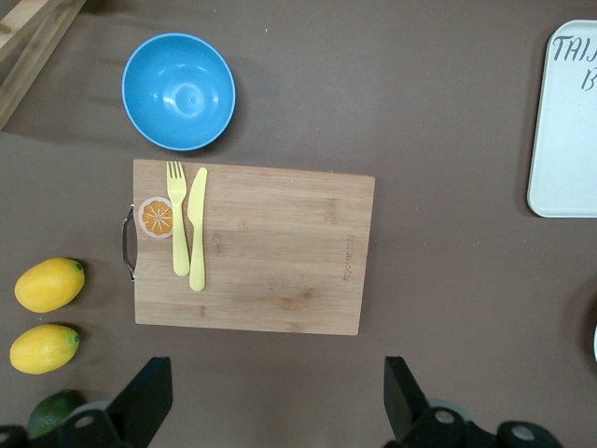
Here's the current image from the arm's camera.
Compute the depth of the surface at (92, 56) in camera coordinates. Around 18.4 in.
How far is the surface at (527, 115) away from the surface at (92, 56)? It comes to 23.5 in.
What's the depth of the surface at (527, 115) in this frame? Close to 20.0 in.
